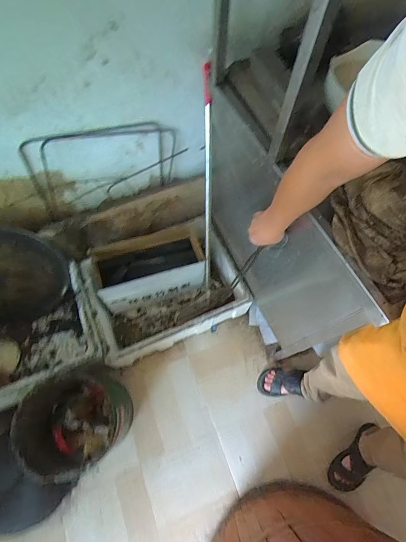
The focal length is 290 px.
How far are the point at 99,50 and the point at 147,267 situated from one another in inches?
29.08

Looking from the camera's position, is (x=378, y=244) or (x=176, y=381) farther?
(x=176, y=381)

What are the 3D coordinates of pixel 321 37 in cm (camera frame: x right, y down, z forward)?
(16.4, -32.4, 39.7)

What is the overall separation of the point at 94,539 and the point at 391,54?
1463 mm

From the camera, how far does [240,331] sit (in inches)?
50.61

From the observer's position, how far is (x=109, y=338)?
108.4 cm

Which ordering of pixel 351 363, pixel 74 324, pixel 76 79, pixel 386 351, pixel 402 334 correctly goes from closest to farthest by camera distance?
1. pixel 402 334
2. pixel 386 351
3. pixel 351 363
4. pixel 76 79
5. pixel 74 324

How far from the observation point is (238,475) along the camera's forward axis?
3.515ft

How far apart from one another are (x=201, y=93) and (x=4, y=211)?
79.0cm

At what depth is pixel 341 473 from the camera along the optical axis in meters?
1.02

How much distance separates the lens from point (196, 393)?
120.0 centimetres

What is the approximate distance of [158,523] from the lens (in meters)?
1.03

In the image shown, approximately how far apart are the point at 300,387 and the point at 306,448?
0.788 feet

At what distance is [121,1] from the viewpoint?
0.51 m

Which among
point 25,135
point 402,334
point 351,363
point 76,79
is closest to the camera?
point 402,334

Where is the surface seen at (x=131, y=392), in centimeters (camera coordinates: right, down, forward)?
(-29.8, 50.8, 119.5)

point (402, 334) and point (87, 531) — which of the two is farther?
point (87, 531)

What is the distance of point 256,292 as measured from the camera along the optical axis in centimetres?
113.5

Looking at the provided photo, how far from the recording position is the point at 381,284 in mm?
501

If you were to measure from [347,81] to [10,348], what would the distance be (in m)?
1.51

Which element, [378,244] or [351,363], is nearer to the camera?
[378,244]

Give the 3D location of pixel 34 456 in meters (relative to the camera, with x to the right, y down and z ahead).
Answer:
(-0.531, 0.585, 0.903)

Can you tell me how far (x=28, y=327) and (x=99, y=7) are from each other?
1.22m
